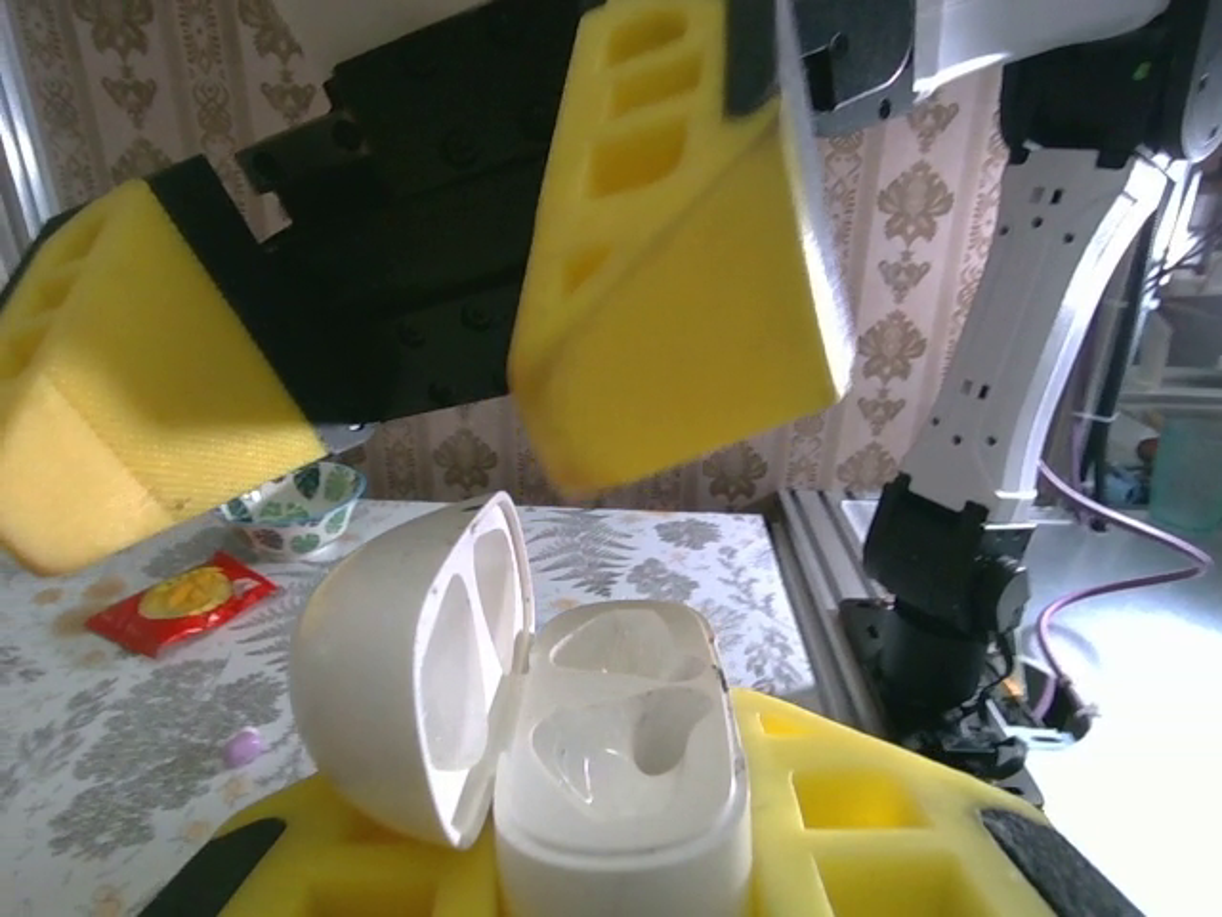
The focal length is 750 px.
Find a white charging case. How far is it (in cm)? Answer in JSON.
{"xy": [587, 730], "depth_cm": 6.6}
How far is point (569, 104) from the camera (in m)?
0.09
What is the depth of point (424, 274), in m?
0.15
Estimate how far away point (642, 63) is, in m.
0.08
